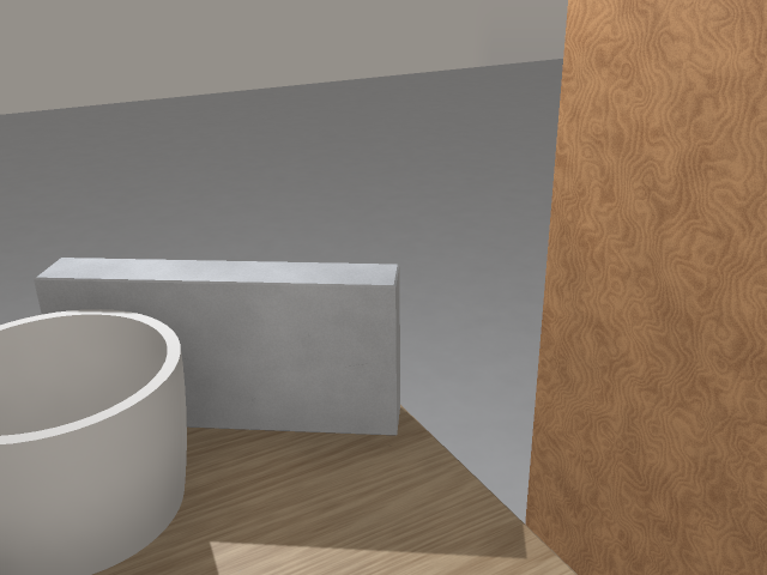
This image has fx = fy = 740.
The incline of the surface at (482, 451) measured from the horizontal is 0°.
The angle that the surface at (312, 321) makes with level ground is 90°.
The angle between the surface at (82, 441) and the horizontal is 89°.
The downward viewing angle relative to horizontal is 24°.
